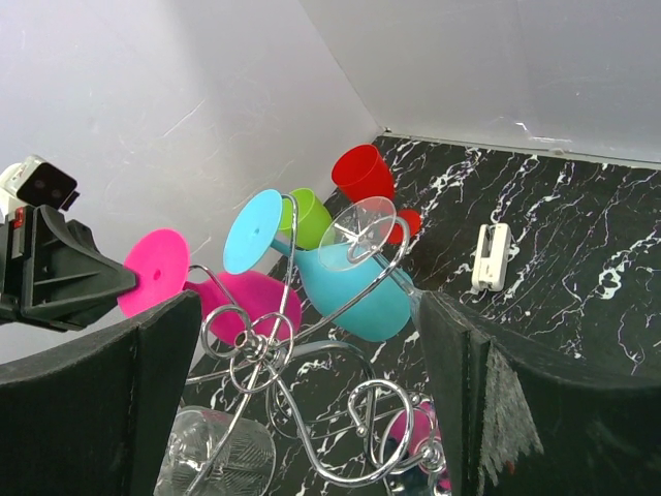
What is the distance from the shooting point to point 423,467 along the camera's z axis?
455 mm

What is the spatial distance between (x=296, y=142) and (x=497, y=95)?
394 millimetres

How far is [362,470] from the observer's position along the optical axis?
517 mm

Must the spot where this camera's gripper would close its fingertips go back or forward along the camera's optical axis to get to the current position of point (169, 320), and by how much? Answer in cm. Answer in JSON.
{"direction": "back", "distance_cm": 3.2}

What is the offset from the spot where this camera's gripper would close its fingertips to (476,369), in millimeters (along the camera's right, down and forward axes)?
(42, 11, -54)

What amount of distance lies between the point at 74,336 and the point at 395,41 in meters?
0.769

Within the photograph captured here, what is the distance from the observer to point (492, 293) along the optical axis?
1.829 feet

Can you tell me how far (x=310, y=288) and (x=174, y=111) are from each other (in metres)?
0.500

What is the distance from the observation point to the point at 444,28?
2.007 feet

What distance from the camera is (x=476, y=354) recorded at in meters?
0.095

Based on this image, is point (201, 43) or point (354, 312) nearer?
point (354, 312)

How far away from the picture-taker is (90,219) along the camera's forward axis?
0.667 m

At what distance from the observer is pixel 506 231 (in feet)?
1.873

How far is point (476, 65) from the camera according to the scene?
630 mm

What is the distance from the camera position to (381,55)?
74.8cm

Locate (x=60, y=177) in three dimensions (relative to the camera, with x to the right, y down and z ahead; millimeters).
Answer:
(-257, -71, 381)

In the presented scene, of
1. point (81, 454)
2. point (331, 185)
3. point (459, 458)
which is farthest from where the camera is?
point (331, 185)

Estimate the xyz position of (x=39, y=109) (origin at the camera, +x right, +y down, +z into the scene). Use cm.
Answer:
(-42.6, -20.9, 58.7)

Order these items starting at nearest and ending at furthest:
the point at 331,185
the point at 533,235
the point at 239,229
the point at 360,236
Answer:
1. the point at 360,236
2. the point at 239,229
3. the point at 533,235
4. the point at 331,185

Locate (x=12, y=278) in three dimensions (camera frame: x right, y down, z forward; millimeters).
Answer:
(-248, 21, 312)

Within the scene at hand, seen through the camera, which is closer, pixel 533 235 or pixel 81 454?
pixel 81 454

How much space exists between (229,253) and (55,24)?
504mm

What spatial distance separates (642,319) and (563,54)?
344 millimetres

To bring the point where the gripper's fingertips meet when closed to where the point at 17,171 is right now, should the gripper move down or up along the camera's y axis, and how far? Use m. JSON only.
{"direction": "up", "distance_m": 0.090}

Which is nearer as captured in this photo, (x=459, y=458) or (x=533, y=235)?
(x=459, y=458)

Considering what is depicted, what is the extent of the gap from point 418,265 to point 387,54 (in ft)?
1.283

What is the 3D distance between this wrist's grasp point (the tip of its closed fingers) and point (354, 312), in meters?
0.216
